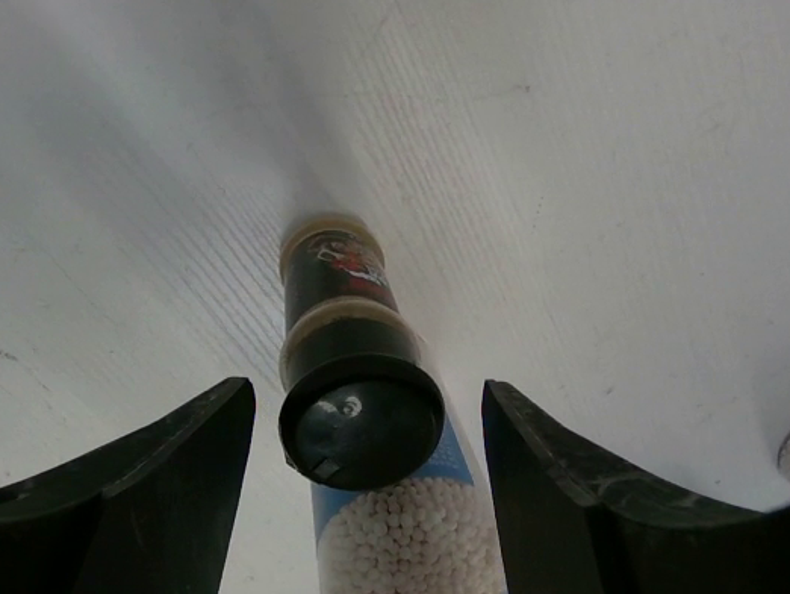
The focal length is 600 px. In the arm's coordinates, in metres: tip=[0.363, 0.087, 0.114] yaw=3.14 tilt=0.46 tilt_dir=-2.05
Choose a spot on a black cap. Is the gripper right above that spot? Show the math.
Black cap: at (363, 431)
Where the gripper would land: (365, 390)
Error right in the image ≈ -0.003 m
Error up in the image ≈ -0.001 m
Image right, in the arm's axes = (cos(yaw), sin(yaw)) = (cos(3.14), sin(3.14)) = (-1.000, 0.002)
Image up, in the arm's axes = (-sin(yaw), cos(yaw)) = (-0.002, -1.000)
Move = error right * image right + error up * image up = -0.003 * (-1.000, 0.002) + (-0.001) * (-0.002, -1.000) = (0.003, 0.001) m
Target = tip + move = (0.363, 0.087) + (0.003, 0.001) = (0.366, 0.088) m
Length of the move = sqrt(0.003^2 + 0.001^2) = 0.003 m
Lined up (within 0.02 m)? 0.003 < 0.02, so yes
